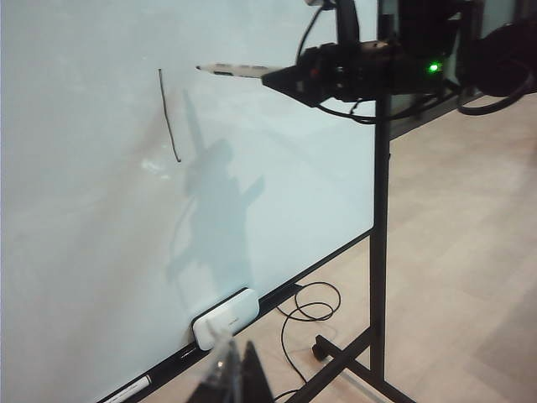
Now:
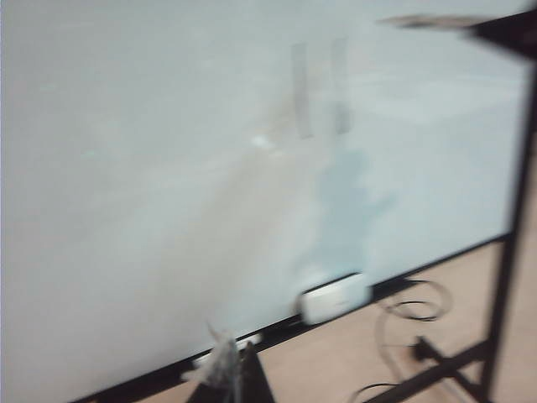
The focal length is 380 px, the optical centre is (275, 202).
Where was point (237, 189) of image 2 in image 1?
[105, 223]
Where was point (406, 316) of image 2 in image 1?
[303, 319]
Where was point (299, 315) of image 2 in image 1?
[192, 343]
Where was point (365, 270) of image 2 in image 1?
[252, 284]
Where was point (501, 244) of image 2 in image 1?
[369, 238]
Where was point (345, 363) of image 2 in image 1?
hidden
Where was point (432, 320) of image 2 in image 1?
[327, 318]
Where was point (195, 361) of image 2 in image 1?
out of view
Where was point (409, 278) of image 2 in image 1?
[298, 283]
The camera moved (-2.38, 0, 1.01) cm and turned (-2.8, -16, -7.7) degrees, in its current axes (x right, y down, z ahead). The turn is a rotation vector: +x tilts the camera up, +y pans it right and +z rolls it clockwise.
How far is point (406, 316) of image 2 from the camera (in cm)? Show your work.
Match in image 1: (303, 319)
Lens distortion: small
Without the rotation = (303, 319) rotated by (2.8, 16, 7.7) degrees = (397, 315)
Shift in x = 397 - 406 = -9 px, too small to triangulate
Depth by eye ~ 156.9 cm
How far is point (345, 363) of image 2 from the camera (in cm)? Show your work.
Match in image 1: hidden, so can't triangulate
Depth by eye ~ 139.7 cm
